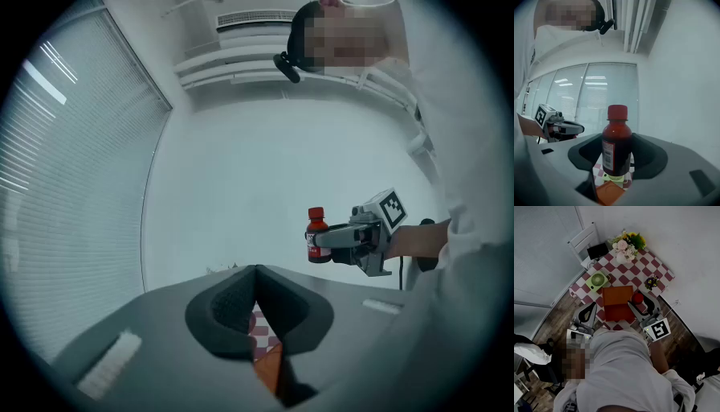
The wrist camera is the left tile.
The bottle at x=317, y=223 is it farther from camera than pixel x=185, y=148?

Nope

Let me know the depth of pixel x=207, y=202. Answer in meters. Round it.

~0.89 meters

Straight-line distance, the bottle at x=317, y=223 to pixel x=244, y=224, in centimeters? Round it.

~66 centimeters

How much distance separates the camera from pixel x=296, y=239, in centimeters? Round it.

~79 centimeters

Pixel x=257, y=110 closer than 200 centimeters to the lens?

Yep

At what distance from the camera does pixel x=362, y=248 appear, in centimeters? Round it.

~19 centimeters

